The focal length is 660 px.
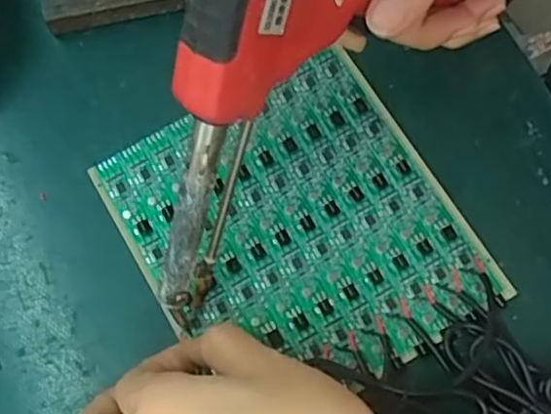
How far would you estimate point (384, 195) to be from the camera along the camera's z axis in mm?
319

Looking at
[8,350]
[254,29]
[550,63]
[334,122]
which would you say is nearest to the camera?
[254,29]

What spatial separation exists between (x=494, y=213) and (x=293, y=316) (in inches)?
4.24

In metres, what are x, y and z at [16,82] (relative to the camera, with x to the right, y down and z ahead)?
(-0.135, -0.065, 0.337)

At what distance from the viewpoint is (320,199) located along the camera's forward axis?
12.50 inches

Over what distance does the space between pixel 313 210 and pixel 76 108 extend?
0.131 meters

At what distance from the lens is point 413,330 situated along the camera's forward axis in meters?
0.301

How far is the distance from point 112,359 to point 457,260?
165 mm

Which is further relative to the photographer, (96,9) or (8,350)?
(96,9)

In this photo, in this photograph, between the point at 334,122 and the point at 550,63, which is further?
the point at 550,63

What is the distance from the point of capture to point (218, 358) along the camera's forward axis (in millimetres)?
258

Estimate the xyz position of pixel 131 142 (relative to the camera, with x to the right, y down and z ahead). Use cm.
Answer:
(-7.1, -3.2, 32.4)

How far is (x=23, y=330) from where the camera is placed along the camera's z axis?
300mm

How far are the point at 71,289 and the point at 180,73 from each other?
13.1cm

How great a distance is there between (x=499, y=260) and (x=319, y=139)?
4.00 inches

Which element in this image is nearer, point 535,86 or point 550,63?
point 535,86

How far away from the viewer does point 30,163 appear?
32.2cm

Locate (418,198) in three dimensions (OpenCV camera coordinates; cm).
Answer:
(6.8, -0.4, 31.9)

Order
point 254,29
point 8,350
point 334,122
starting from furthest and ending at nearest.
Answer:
point 334,122
point 8,350
point 254,29

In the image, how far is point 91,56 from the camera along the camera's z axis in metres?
0.339

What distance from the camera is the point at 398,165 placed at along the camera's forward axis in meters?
0.323

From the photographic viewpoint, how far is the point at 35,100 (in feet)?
1.089

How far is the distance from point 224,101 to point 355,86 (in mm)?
127
